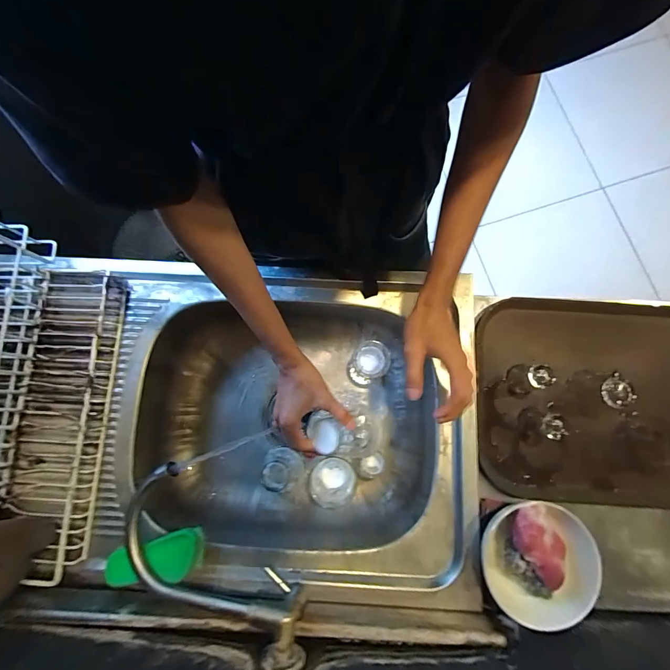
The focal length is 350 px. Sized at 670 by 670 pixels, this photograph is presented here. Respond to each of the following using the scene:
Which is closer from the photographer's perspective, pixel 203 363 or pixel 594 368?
pixel 594 368

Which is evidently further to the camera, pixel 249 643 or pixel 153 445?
pixel 153 445

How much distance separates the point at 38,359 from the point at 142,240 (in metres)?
0.51

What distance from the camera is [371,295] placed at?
569mm

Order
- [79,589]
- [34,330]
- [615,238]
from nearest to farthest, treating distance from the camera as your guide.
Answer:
[79,589] < [34,330] < [615,238]

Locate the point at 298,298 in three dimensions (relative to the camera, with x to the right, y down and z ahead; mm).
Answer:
(-60, -60, 577)

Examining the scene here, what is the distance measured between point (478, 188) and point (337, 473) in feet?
1.66

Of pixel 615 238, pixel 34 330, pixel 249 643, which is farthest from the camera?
pixel 615 238

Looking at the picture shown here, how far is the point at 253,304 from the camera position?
429 mm

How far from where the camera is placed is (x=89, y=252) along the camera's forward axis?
2.736 feet

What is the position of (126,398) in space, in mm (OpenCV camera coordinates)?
(-324, 99, 540)

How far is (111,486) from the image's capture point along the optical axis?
0.51 metres

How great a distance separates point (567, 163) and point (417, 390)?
170.4 centimetres

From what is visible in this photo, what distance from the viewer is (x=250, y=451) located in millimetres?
639

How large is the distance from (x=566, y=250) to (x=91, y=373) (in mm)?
1819

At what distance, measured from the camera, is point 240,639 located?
40.6 centimetres

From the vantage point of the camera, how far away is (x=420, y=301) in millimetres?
423

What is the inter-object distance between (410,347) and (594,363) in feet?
1.14

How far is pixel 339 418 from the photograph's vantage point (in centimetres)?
45.9

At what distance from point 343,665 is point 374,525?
218 mm

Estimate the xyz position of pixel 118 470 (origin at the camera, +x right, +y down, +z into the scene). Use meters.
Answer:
(-0.324, 0.202, 0.520)

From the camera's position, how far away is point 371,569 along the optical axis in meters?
0.49

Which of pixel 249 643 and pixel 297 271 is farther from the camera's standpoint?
pixel 297 271
